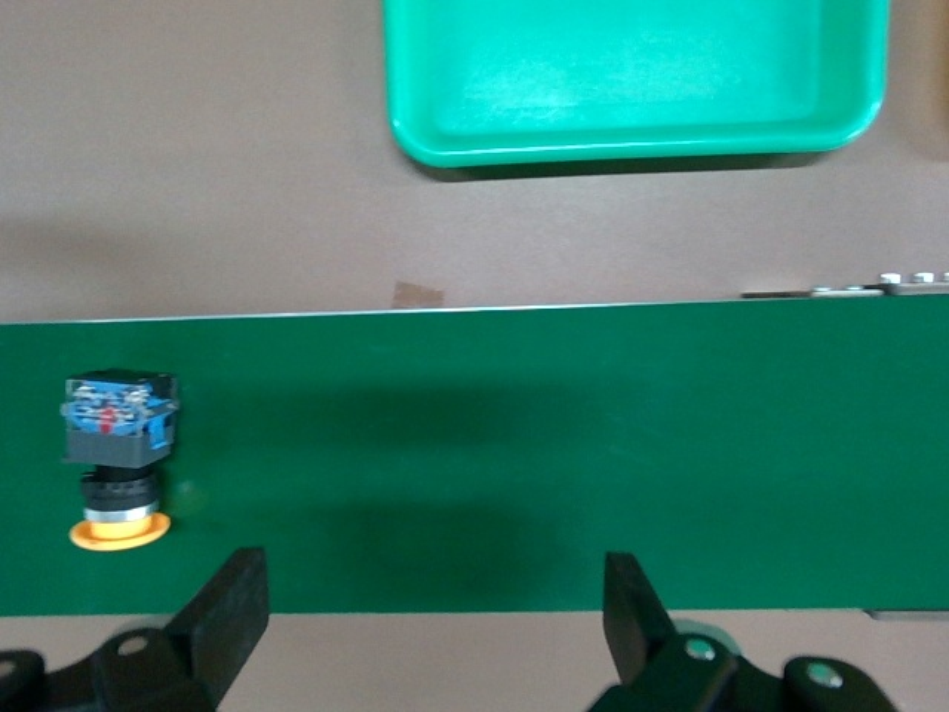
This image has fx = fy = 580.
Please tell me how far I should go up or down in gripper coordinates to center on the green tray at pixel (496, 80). Up: 7.7 in.
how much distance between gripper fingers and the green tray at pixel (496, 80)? 10.4 in.
